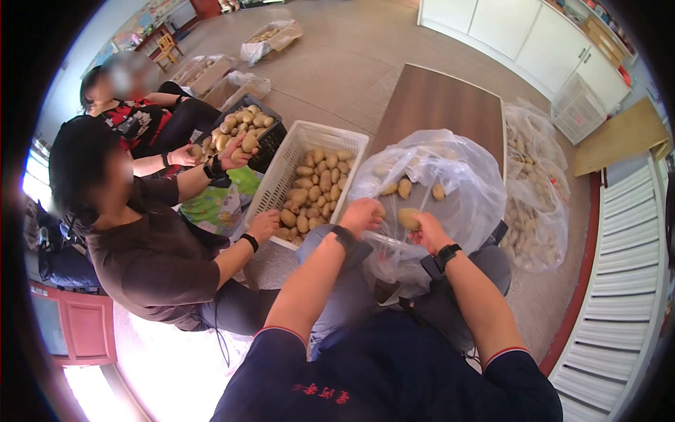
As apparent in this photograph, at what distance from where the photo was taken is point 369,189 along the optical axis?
2.067 ft

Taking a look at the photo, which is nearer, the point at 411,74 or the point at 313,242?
the point at 313,242

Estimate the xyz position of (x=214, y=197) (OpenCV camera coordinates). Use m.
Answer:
(-0.472, -0.081, 0.627)

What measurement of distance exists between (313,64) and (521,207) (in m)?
1.634

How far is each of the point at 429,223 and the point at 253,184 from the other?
0.671m

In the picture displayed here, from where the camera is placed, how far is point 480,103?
2.663ft

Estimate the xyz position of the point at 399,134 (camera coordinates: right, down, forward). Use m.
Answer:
(0.181, -0.340, 0.789)

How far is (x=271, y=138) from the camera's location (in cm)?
82.7

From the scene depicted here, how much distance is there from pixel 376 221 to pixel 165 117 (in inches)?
45.94

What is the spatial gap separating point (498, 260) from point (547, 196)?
2.630 feet

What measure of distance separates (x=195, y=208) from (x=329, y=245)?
0.516m

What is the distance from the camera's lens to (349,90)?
1.182 meters

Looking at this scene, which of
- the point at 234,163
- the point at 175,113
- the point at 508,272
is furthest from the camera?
the point at 175,113

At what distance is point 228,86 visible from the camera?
118.4 cm

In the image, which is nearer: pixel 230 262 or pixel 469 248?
pixel 230 262

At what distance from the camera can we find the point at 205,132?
2.612 feet

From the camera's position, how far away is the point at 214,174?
1.824ft

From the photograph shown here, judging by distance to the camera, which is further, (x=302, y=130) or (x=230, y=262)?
(x=302, y=130)

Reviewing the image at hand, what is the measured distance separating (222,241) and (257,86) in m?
0.938

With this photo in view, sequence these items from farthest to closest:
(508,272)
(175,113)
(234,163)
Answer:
1. (175,113)
2. (234,163)
3. (508,272)

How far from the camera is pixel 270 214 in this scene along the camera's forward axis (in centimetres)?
68.1

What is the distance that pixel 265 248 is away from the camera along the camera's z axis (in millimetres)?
949

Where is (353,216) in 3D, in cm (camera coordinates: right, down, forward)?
(0.0, -1.1, 50.2)
